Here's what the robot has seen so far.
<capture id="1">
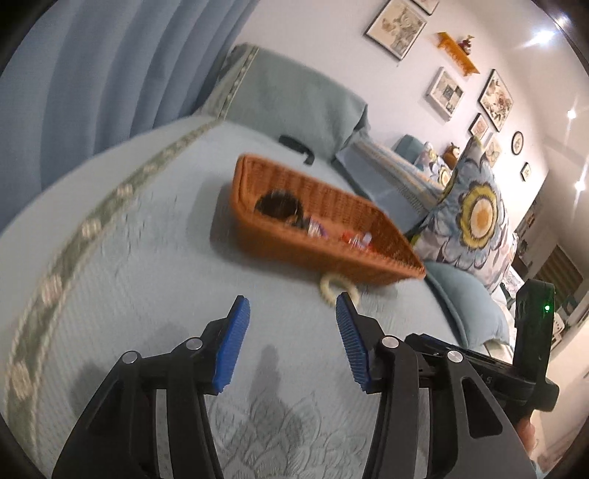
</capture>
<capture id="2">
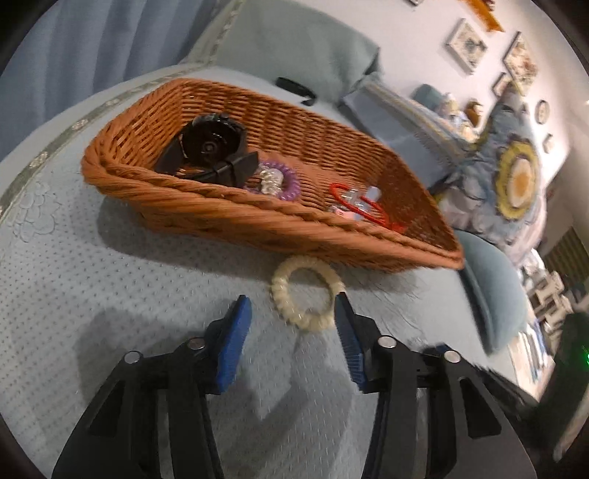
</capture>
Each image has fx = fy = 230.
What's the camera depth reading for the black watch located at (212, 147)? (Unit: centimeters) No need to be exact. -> 15
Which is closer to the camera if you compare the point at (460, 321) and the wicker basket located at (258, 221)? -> wicker basket located at (258, 221)
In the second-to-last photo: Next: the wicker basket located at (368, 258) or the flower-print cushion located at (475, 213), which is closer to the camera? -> wicker basket
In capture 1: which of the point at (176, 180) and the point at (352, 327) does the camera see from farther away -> point at (176, 180)
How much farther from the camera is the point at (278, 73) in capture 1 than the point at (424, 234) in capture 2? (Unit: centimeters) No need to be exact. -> 71
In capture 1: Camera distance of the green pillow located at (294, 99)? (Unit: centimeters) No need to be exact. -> 100
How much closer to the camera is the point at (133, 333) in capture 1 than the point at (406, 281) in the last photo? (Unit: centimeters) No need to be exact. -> 9
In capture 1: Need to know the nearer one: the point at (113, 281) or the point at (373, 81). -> point at (113, 281)
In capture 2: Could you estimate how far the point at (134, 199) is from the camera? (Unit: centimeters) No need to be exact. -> 7
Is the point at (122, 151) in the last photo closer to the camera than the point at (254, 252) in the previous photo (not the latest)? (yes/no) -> Yes.
